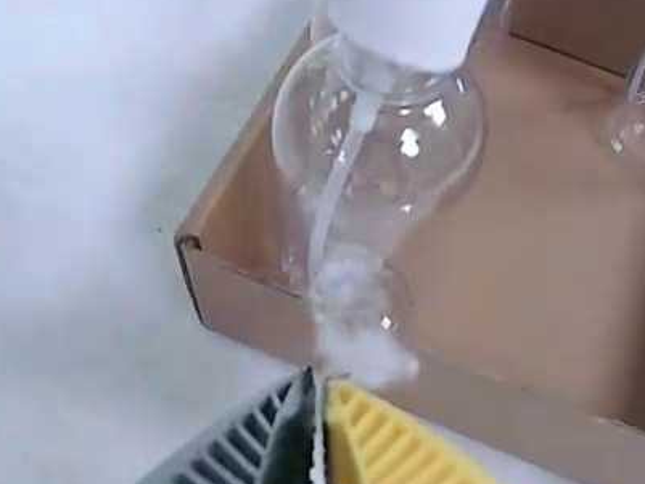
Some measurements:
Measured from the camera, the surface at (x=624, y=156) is 9.8 inches away.
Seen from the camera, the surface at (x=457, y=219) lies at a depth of 9.4 inches.
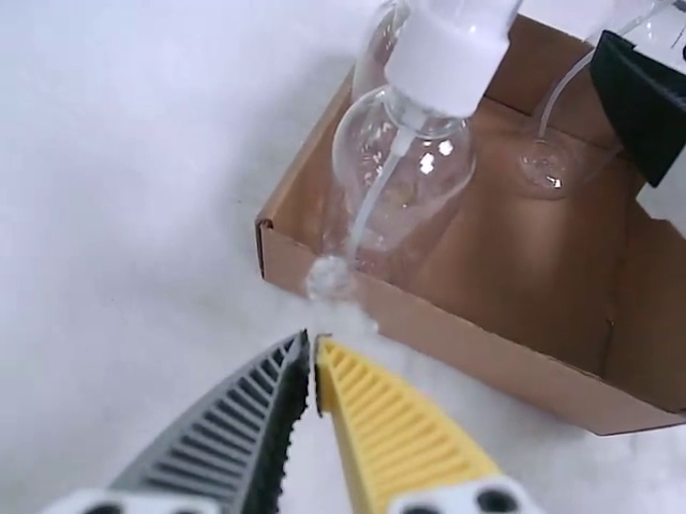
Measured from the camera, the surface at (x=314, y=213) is 8.6 inches away.
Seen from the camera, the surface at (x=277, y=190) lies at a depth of 6.9 inches.
